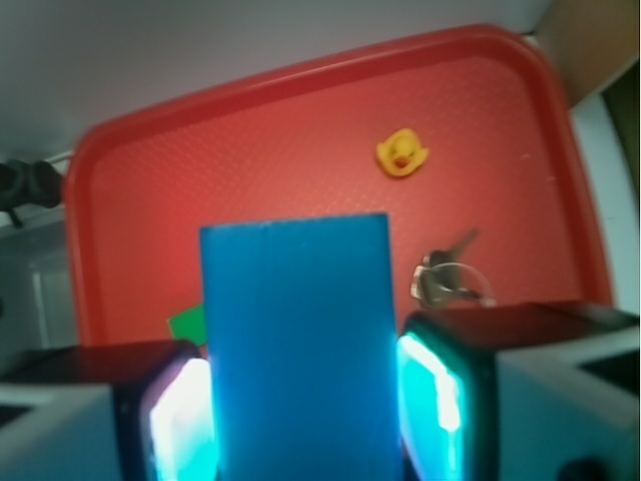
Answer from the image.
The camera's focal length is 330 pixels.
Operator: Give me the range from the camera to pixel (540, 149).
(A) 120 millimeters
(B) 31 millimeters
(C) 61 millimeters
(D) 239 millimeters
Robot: (D) 239 millimeters
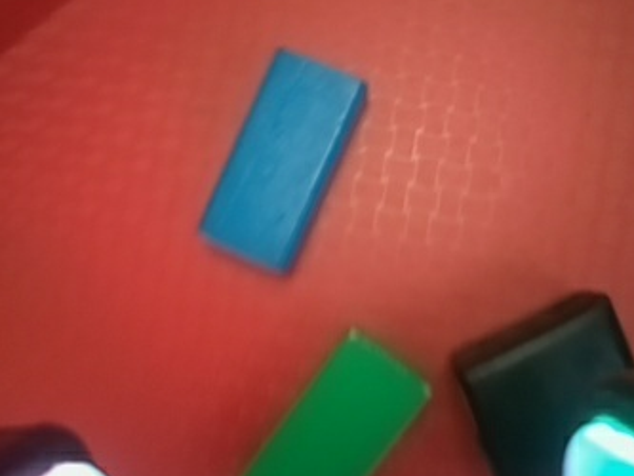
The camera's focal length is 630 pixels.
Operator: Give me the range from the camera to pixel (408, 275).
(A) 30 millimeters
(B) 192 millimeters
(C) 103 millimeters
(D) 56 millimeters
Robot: (B) 192 millimeters
